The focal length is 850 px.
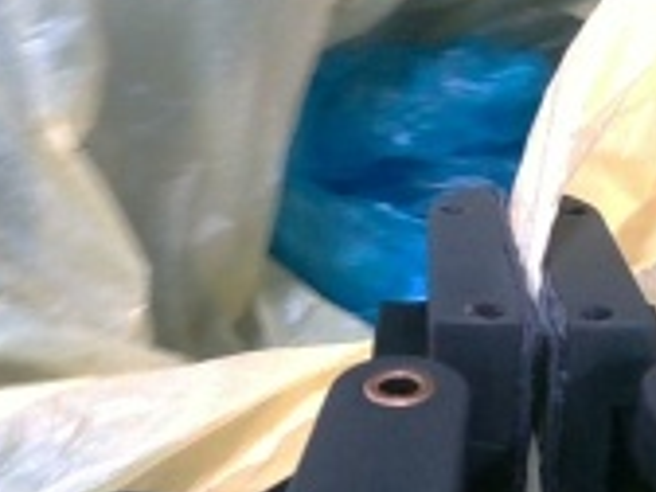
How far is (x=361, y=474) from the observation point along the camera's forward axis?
6.7 cm

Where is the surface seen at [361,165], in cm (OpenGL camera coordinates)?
(1.2, 2.6, -28.0)

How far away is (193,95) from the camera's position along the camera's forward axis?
22.4cm

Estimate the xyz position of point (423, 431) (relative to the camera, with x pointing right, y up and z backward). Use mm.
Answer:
(8, -16, -71)

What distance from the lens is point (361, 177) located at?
28.1 centimetres

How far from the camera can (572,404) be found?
0.274ft

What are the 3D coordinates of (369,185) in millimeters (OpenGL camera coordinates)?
(15, 20, -282)

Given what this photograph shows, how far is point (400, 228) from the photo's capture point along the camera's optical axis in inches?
10.89

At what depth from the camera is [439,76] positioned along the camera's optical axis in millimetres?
271

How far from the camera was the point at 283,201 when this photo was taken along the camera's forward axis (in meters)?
0.279

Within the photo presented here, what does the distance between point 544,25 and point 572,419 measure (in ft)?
0.730

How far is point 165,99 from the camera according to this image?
22.1 cm

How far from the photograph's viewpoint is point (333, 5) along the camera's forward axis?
0.252m
